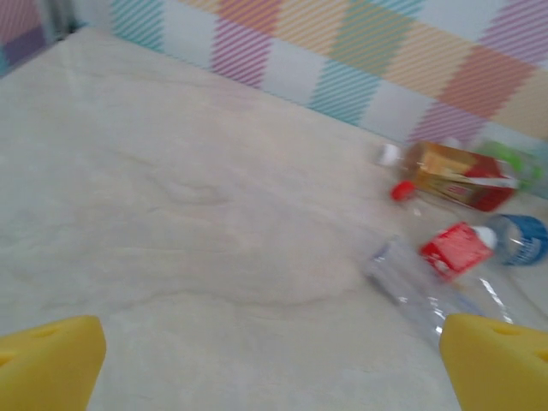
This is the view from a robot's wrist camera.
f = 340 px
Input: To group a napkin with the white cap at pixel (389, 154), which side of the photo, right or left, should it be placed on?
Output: right
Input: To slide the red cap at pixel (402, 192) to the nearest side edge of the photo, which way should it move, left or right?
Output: right
